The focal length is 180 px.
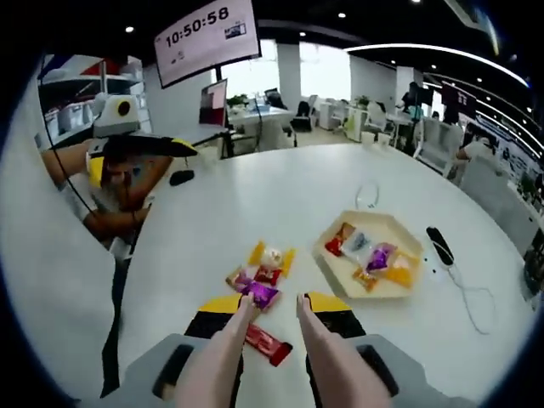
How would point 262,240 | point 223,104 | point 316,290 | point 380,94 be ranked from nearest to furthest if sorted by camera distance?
1. point 316,290
2. point 262,240
3. point 223,104
4. point 380,94

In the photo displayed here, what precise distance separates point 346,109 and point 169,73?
3.962 meters

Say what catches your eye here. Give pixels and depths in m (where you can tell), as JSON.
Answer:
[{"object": "beige hexagonal tray", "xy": [338, 231], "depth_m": 0.327}, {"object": "black remote", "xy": [439, 246]}, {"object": "purple candy", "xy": [260, 293], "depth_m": 0.242}, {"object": "white cable", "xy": [467, 303]}, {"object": "red bar", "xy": [270, 345], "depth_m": 0.180}, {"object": "black mouse", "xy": [180, 177], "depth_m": 0.572}]

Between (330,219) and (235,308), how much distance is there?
336mm

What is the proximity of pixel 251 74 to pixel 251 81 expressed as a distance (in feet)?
0.639

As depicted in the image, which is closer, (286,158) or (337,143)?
(286,158)

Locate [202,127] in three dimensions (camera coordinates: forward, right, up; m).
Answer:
(0.857, -0.400, 0.458)

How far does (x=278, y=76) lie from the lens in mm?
3726

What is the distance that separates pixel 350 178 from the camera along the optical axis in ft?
1.767

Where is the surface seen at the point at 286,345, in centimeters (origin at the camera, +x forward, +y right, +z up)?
(18.4, 1.4, -17.5)

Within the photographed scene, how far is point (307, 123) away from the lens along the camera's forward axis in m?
2.121

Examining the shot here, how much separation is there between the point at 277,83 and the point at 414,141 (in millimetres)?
3585

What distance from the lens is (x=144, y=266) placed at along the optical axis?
290 mm

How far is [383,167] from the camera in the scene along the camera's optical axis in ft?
1.999

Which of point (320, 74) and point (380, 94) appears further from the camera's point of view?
point (380, 94)

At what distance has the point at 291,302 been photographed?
0.792 ft

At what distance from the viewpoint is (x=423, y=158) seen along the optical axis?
1390 millimetres

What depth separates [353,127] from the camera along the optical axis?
3339 mm
